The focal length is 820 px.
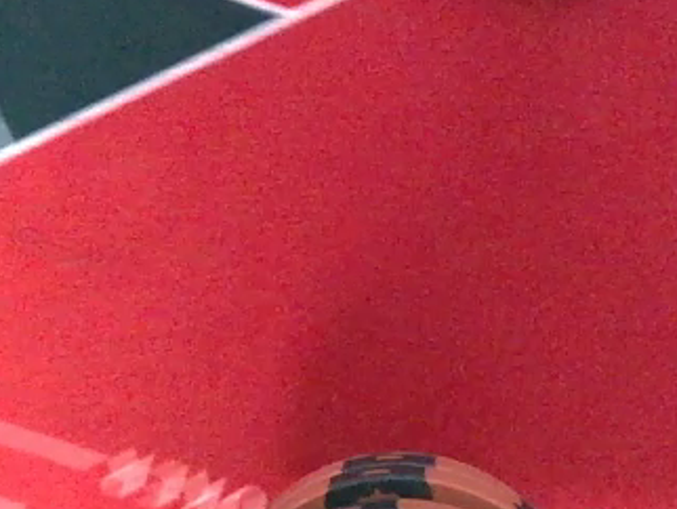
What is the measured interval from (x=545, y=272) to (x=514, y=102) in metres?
0.024

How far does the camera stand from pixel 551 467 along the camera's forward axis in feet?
0.373

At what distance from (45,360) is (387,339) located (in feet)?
0.154

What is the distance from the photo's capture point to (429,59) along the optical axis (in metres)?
0.112

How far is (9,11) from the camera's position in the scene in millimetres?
112

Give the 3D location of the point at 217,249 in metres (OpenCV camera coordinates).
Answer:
(-0.016, -0.001, 0.113)

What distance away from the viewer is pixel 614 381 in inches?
4.45

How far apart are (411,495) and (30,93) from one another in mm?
73

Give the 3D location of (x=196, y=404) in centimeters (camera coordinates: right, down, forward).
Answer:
(-1.9, 2.1, 11.4)

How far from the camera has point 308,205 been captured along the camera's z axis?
11.3 centimetres

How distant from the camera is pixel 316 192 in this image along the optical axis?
11.3 centimetres

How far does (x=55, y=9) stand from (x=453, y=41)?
0.054m

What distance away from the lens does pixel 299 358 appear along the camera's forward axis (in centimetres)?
11.4

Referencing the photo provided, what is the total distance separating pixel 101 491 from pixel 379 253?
51 millimetres

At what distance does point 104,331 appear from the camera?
0.114 meters

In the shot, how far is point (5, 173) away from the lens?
0.372 feet

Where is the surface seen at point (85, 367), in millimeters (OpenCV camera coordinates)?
(-35, 15, 114)
